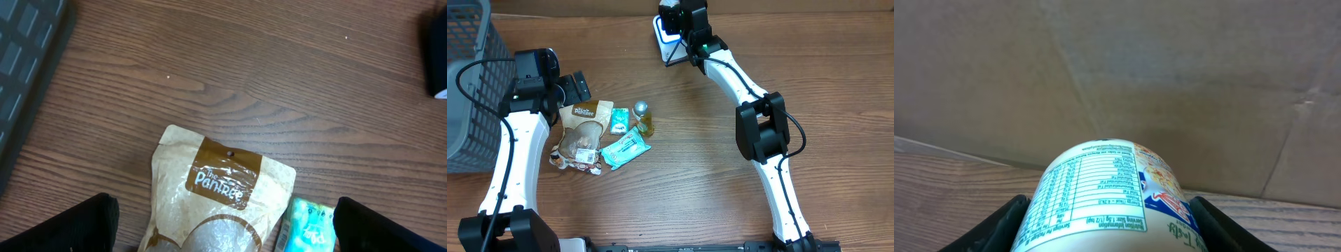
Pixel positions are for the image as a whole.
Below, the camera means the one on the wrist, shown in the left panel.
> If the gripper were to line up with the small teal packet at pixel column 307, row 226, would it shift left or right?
Right
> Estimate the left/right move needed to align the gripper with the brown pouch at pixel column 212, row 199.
Left: 1.1 centimetres
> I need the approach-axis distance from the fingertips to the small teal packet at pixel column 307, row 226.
9.2 centimetres
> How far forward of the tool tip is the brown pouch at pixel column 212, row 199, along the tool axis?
10.0 centimetres
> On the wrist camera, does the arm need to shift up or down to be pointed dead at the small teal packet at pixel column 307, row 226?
Down
